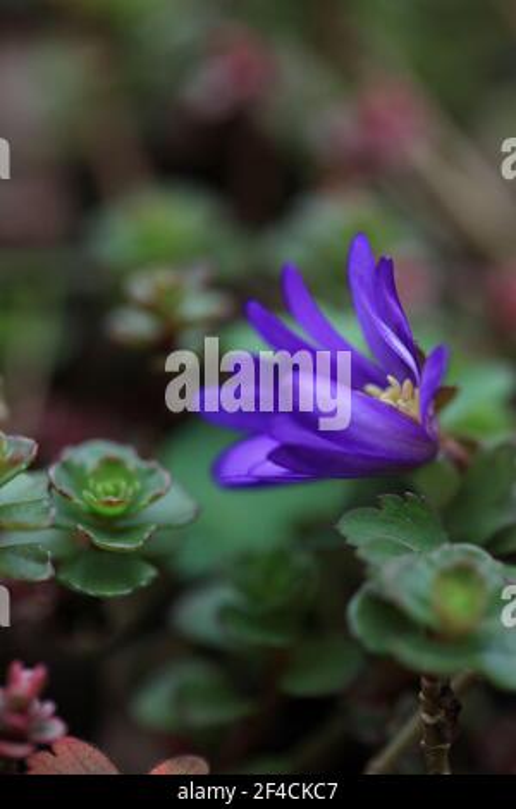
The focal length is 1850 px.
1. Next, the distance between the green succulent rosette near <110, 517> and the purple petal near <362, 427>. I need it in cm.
3.9 cm.
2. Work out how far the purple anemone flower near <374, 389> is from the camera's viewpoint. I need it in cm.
27.9 cm.
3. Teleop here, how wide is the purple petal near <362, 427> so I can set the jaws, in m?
0.008 m.
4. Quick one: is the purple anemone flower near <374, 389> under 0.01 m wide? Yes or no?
No.
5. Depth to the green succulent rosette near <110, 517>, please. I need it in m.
0.267 m.
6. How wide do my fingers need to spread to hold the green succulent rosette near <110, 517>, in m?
0.022 m.
